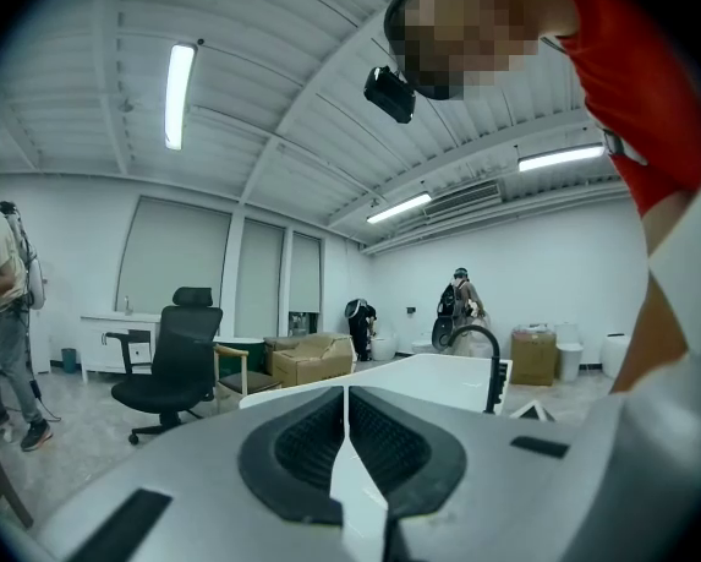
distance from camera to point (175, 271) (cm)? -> 222.7 cm.
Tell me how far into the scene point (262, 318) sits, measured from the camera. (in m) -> Point (262, 318) sits about 3.224 m away.
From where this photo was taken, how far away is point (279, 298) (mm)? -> Roughly 3481 mm from the viewpoint.
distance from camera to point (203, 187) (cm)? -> Looks like 247.6 cm.
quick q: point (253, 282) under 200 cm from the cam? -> no
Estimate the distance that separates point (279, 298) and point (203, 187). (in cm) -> approx 246.4 cm
